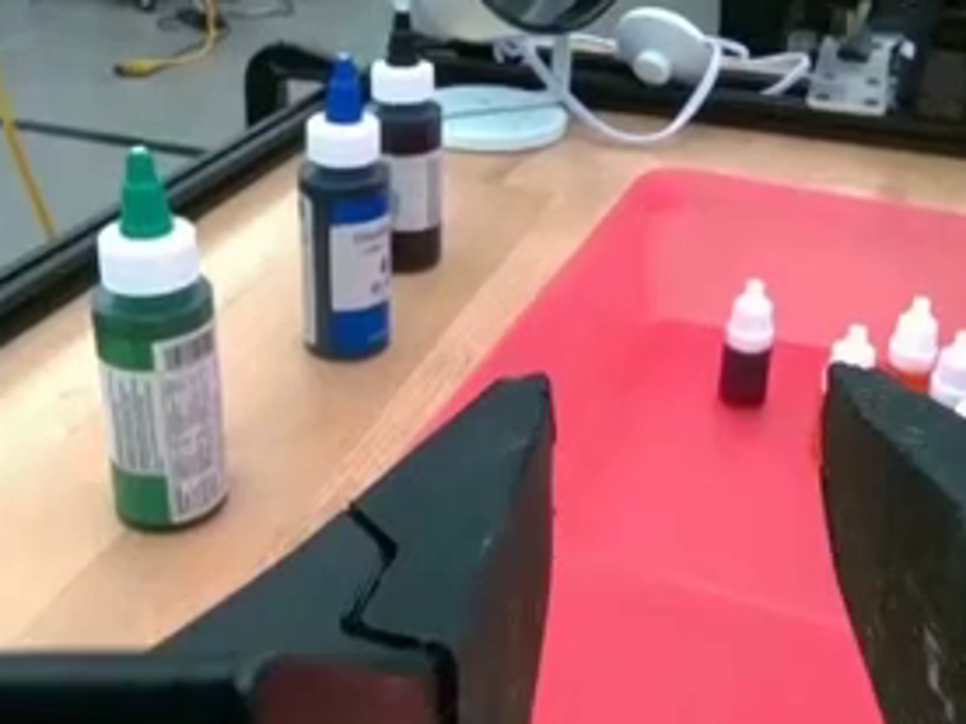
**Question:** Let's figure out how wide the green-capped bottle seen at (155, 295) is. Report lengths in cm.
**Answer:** Just about 3.2 centimetres.

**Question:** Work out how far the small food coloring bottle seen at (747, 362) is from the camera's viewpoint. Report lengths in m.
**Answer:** Looks like 0.422 metres.

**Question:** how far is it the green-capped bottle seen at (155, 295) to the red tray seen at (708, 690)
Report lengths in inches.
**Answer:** ~7.2 inches

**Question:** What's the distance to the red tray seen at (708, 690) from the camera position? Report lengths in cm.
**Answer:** 26.3 centimetres from the camera.

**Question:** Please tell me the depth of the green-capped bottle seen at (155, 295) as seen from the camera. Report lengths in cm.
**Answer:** Roughly 31.9 centimetres from the viewpoint.

